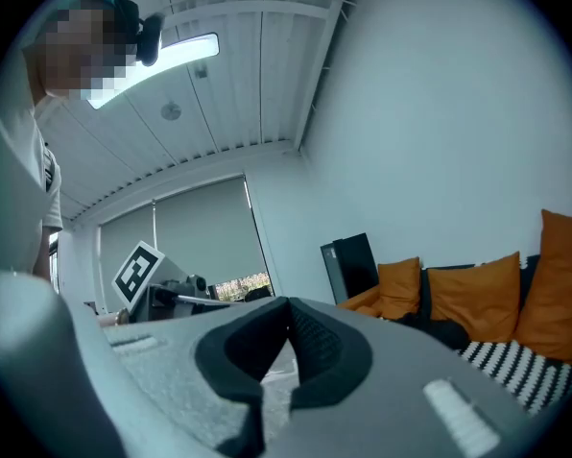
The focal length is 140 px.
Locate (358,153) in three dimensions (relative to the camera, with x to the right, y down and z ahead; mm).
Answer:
(691, -726, 1206)

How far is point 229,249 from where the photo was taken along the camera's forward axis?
203.5 cm

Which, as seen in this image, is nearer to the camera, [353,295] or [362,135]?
[362,135]

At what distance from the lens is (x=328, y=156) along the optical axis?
1708 mm

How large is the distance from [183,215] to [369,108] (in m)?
2.731

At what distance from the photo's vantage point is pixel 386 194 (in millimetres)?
1041

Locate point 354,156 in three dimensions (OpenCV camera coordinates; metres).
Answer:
(0.681, -0.718, 1.275)

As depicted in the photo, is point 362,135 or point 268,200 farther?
point 268,200

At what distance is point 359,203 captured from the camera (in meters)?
1.397

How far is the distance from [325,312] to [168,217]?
2.792 m

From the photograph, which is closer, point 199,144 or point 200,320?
point 200,320

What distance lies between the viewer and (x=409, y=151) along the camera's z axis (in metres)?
0.727

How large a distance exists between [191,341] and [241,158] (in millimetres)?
2496

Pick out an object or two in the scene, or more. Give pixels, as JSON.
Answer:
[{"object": "backpack", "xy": [453, 333]}]

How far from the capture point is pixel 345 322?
6.7 centimetres

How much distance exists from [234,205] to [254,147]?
102.5cm

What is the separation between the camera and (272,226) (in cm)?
200.5

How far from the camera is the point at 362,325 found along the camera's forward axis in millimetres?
62
